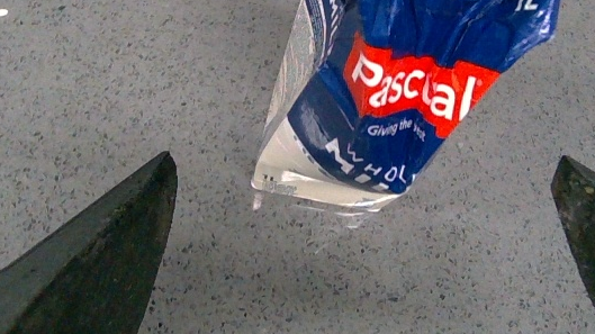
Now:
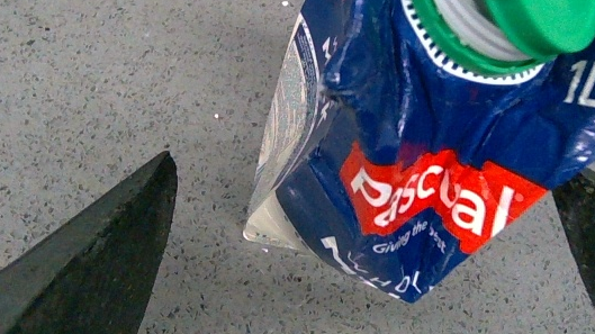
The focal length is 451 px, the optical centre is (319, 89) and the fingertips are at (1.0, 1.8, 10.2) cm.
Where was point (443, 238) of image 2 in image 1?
[424, 129]
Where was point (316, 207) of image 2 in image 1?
[323, 115]
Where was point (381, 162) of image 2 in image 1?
[375, 45]
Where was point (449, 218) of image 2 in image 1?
[428, 112]
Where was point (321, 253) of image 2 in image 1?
[324, 162]
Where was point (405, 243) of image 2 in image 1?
[393, 133]
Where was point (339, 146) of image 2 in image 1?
[343, 48]
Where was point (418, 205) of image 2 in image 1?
[405, 102]
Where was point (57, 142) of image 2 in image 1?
[85, 96]
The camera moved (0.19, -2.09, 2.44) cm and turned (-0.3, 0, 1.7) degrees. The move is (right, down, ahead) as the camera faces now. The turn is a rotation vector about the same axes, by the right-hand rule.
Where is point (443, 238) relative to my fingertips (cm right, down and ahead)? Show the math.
In image 1: (424, 129)
Lens distortion: small
Without the rotation = (424, 129) rotated by (0.3, 0, -1.7) degrees = (425, 123)
Parallax in y = 123 - 238 = -115 px
Pixels from centre = 123 - 89 = 34 px
Depth = (focal length * move down - pixels from centre * move ahead) / parallax = (451 * (-2.09) - 34 * 2.44) / (-115) = (-942.59 - 82.96) / (-115) = -1025.55 / (-115) = 8.9 cm
Right of the camera = (x - centre x) * depth / focal length = (443 - 319) * 8.9 / 451 = 2.4 cm
Down from the camera = (y - centre y) * depth / focal length = (238 - 89) * 8.9 / 451 = 2.9 cm
From the fingertips = (right, down, depth) - fingertips = (2.4, 2.9, 8.9) - (1.0, 1.8, 10.2) = (1.4, 1.1, -1.3) cm
Would closing now pinch that exact spot? yes
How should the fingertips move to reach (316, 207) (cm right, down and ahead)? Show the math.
In image 1: (323, 115)
Lens distortion: small
Without the rotation = (323, 115) rotated by (0.3, 0, -1.7) degrees = (324, 113)
Parallax in y = 113 - 207 = -94 px
Pixels from centre = 113 - 89 = 24 px
Depth = (focal length * move down - pixels from centre * move ahead) / parallax = (451 * (-2.09) - 24 * 2.44) / (-94) = (-942.59 - 58.56) / (-94) = -1001.15 / (-94) = 10.7 cm
Right of the camera = (x - centre x) * depth / focal length = (316 - 319) * 10.7 / 451 = -0.1 cm
Down from the camera = (y - centre y) * depth / focal length = (207 - 89) * 10.7 / 451 = 2.8 cm
From the fingertips = (right, down, depth) - fingertips = (-0.1, 2.8, 10.7) - (1.0, 1.8, 10.2) = (-1.1, 1.0, 0.5) cm
Would closing now pinch that exact spot? maybe
